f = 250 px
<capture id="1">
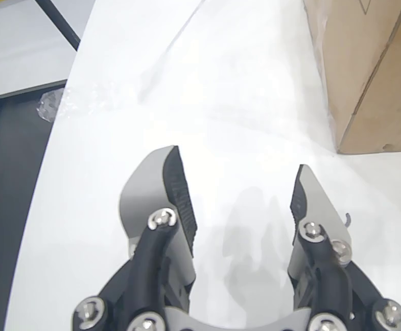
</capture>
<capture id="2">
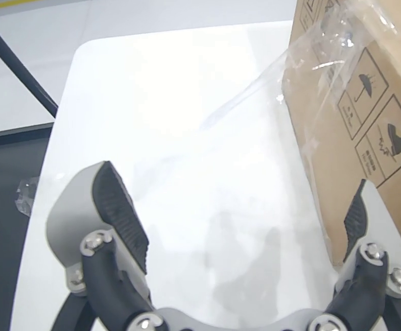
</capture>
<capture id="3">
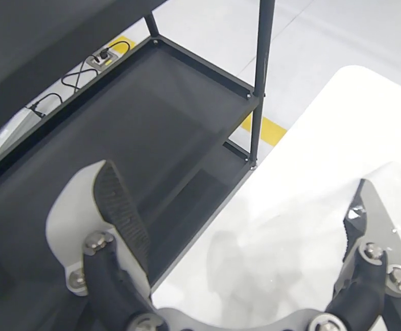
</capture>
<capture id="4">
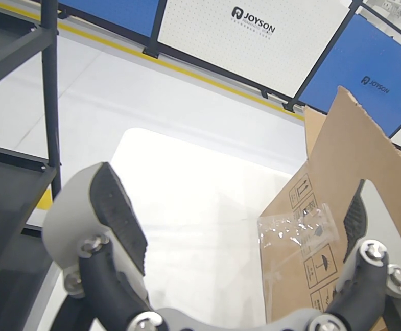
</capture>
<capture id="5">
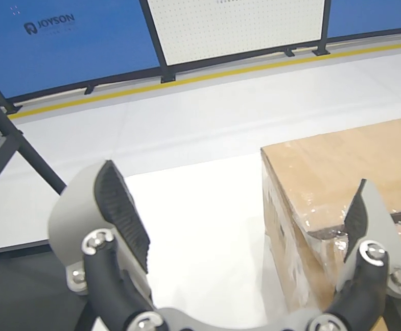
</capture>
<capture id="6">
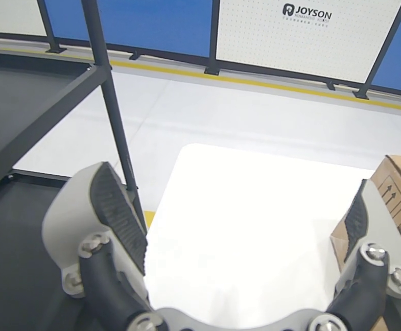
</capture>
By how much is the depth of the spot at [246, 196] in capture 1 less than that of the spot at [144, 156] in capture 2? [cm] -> 9.6 cm
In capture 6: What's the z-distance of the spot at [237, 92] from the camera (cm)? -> roughly 207.7 cm
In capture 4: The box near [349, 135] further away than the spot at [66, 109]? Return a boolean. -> false
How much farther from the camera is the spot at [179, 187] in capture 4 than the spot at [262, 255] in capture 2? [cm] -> 22.0 cm
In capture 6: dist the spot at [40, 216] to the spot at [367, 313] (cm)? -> roughly 74.3 cm
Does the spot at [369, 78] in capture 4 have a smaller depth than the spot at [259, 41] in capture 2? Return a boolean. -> false
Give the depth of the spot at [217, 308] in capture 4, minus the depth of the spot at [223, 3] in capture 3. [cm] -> -107.6 cm
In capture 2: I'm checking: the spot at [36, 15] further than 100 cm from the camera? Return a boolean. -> true
